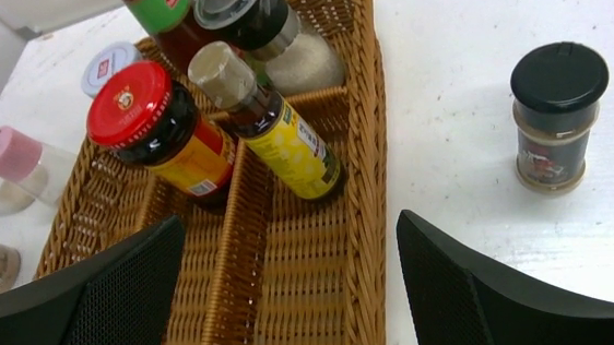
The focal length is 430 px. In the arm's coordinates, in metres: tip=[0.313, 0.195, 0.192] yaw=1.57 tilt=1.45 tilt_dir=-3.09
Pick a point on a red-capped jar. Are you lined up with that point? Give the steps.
Red-capped jar: pixel (144, 116)
Spot straight below the gripper: (409, 321)
Offset right in the picture ≈ -0.113 m
Offset up in the picture ≈ 0.106 m
Picture right, in the arm's axes = (cos(yaw), sin(yaw)) = (cos(1.57), sin(1.57)) = (0.001, 1.000)
Picture up, in the arm's axes = (-sin(yaw), cos(yaw)) = (-1.000, 0.001)
Move = offset right * picture right + offset up * picture up = -0.113 * (0.001, 1.000) + 0.106 * (-1.000, 0.001) = (-0.106, -0.113) m
New position = tip + move = (0.313, 0.195) + (-0.106, -0.113) = (0.207, 0.082) m
Length of the move = sqrt((-0.106)^2 + (-0.113)^2) = 0.155 m
Lined up (within 0.02 m)? 0.155 >= 0.02, so no
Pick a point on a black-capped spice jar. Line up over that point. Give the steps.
Black-capped spice jar: pixel (559, 80)
Spot straight below the gripper: (409, 321)
Offset right in the picture ≈ 0.109 m
Offset up in the picture ≈ 0.079 m
Picture right, in the arm's axes = (cos(yaw), sin(yaw)) = (cos(1.57), sin(1.57)) = (0.001, 1.000)
Picture up, in the arm's axes = (-sin(yaw), cos(yaw)) = (-1.000, 0.001)
Move = offset right * picture right + offset up * picture up = 0.109 * (0.001, 1.000) + 0.079 * (-1.000, 0.001) = (-0.079, 0.109) m
New position = tip + move = (0.313, 0.195) + (-0.079, 0.109) = (0.234, 0.304) m
Length of the move = sqrt((-0.079)^2 + 0.109^2) = 0.135 m
Lined up before the move (within 0.02 m)? 0.135 >= 0.02, so no
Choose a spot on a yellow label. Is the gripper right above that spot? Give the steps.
Yellow label: pixel (291, 146)
Spot straight below the gripper: (409, 321)
Offset right in the picture ≈ -0.041 m
Offset up in the picture ≈ 0.095 m
Picture right, in the arm's axes = (cos(yaw), sin(yaw)) = (cos(1.57), sin(1.57)) = (0.001, 1.000)
Picture up, in the arm's axes = (-sin(yaw), cos(yaw)) = (-1.000, 0.001)
Move = offset right * picture right + offset up * picture up = -0.041 * (0.001, 1.000) + 0.095 * (-1.000, 0.001) = (-0.095, -0.041) m
New position = tip + move = (0.313, 0.195) + (-0.095, -0.041) = (0.218, 0.154) m
Length of the move = sqrt((-0.095)^2 + (-0.041)^2) = 0.103 m
Lined up (within 0.02 m)? 0.103 >= 0.02, so no
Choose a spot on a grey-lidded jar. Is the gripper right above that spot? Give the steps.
Grey-lidded jar: pixel (241, 4)
Spot straight below the gripper: (409, 321)
Offset right in the picture ≈ -0.049 m
Offset up in the picture ≈ 0.176 m
Picture right, in the arm's axes = (cos(yaw), sin(yaw)) = (cos(1.57), sin(1.57)) = (0.001, 1.000)
Picture up, in the arm's axes = (-sin(yaw), cos(yaw)) = (-1.000, 0.001)
Move = offset right * picture right + offset up * picture up = -0.049 * (0.001, 1.000) + 0.176 * (-1.000, 0.001) = (-0.176, -0.049) m
New position = tip + move = (0.313, 0.195) + (-0.176, -0.049) = (0.137, 0.146) m
Length of the move = sqrt((-0.176)^2 + (-0.049)^2) = 0.183 m
Lined up (within 0.02 m)? 0.183 >= 0.02, so no
